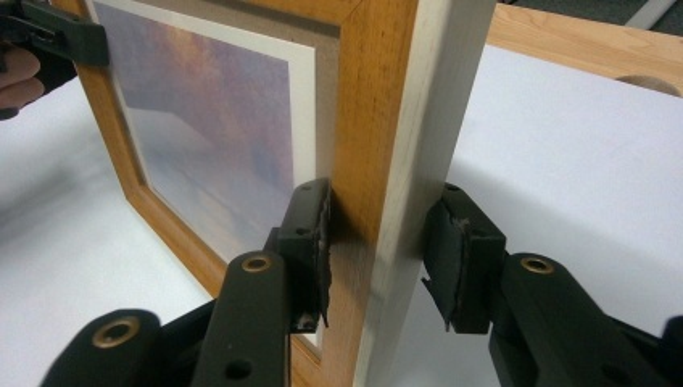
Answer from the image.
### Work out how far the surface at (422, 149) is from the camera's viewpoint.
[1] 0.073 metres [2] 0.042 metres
[1] 0.073 metres

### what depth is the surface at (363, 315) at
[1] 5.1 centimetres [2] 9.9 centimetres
[2] 9.9 centimetres

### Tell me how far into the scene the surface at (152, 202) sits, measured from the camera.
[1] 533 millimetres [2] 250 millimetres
[2] 250 millimetres

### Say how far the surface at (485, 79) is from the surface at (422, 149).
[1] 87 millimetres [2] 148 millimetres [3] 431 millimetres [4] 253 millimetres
[4] 253 millimetres

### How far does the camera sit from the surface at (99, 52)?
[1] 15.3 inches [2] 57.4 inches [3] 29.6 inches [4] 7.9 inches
[4] 7.9 inches

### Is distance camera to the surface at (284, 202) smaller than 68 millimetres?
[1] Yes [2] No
[2] No

